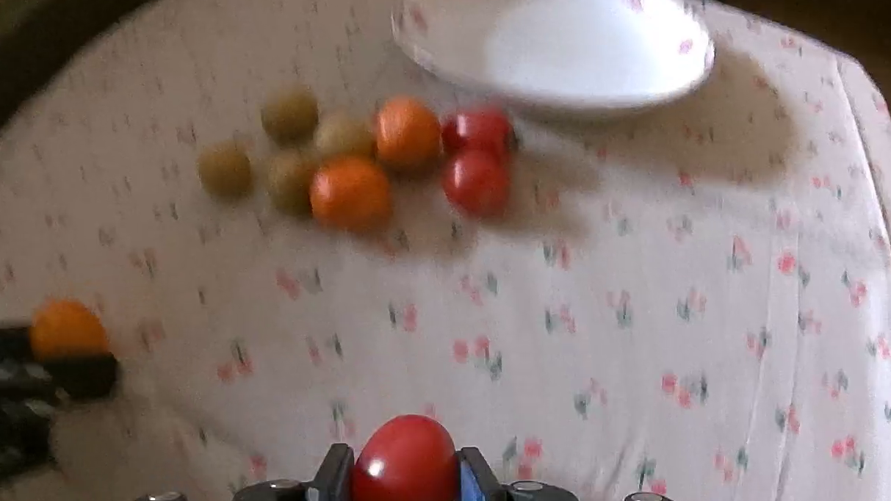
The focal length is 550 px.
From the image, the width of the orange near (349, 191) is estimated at 34mm.
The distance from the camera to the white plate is 300mm.
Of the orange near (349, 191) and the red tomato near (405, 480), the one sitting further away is the orange.
